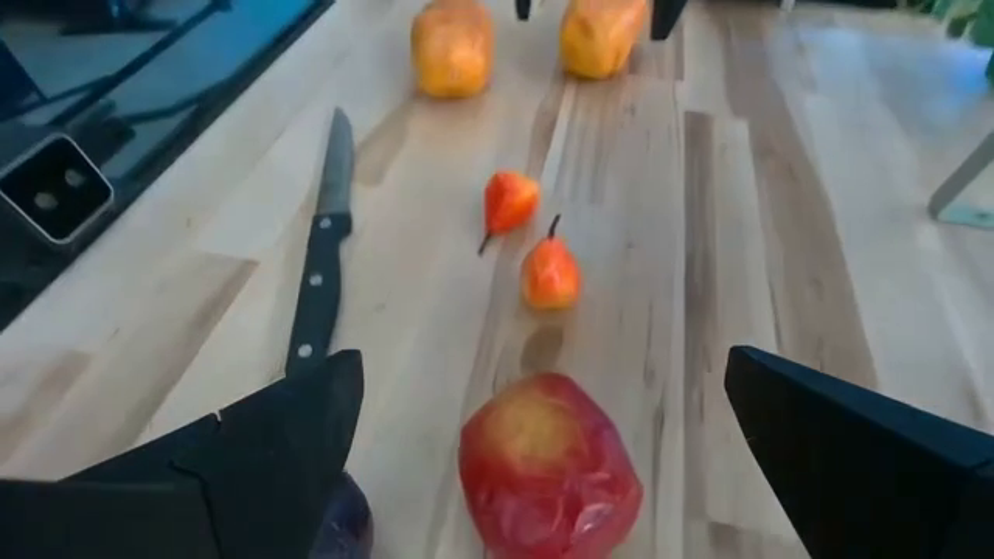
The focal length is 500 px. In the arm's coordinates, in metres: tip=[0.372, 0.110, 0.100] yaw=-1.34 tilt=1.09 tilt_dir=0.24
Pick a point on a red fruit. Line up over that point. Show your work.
Red fruit: at (547, 472)
Going straight down, the gripper lands at: (544, 458)
Offset right in the picture ≈ 0.001 m
Offset up in the picture ≈ -0.003 m
Picture right, in the arm's axes = (cos(yaw), sin(yaw)) = (cos(-1.34), sin(-1.34)) = (0.229, -0.973)
Picture up, in the arm's axes = (-sin(yaw), cos(yaw)) = (0.973, 0.229)
Move = offset right · picture right + offset up · picture up = 0.001 · (0.229, -0.973) + (-0.003) · (0.973, 0.229) = (-0.003, -0.002) m
Goal = tip + move = (0.372, 0.110) + (-0.003, -0.002) = (0.369, 0.108) m
Length of the move = √((-0.003)² + (-0.002)²) = 0.004 m
Lined up before the move (within 0.02 m)? 0.004 < 0.02, so yes
